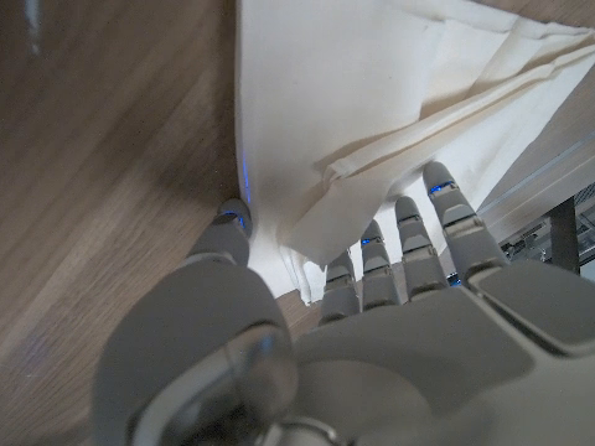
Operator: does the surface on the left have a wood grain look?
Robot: yes, it has a brownish wood grain pattern.
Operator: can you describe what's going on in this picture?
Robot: a grey robotic hand is reaching over a piece of white fabric that's lying partly folded and crumpled on a wooden surface. the thumb and fingers are touching or hovering right by the fabric. there's some dark metal-looking equipment at the right edge.
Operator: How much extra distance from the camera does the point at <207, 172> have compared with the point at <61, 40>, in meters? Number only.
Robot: 0.054
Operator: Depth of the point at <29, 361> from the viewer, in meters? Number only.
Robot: 0.192
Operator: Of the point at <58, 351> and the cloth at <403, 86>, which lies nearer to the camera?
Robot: cloth at <403, 86>
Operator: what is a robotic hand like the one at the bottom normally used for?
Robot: it's used for gripping and handling objects.
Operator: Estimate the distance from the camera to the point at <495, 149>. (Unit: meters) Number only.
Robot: 0.196
